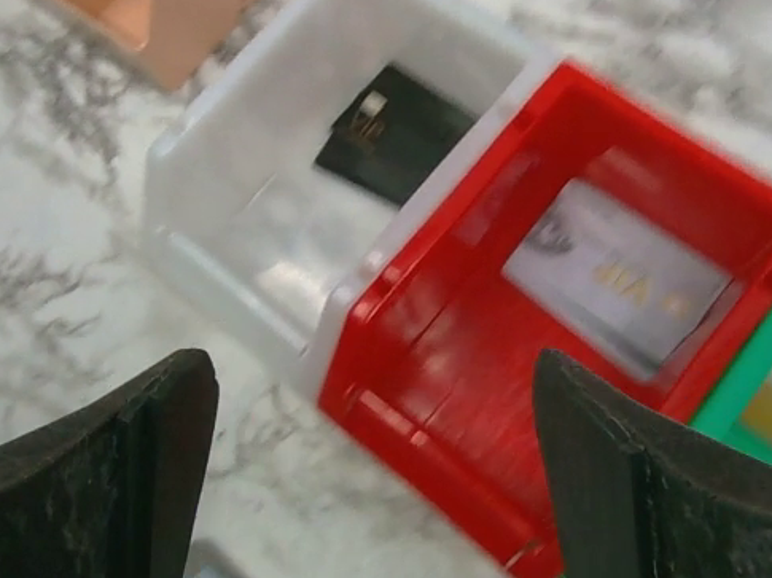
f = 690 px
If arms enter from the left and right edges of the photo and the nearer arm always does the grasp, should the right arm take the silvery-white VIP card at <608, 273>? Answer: yes
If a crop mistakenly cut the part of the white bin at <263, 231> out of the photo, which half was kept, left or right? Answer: right
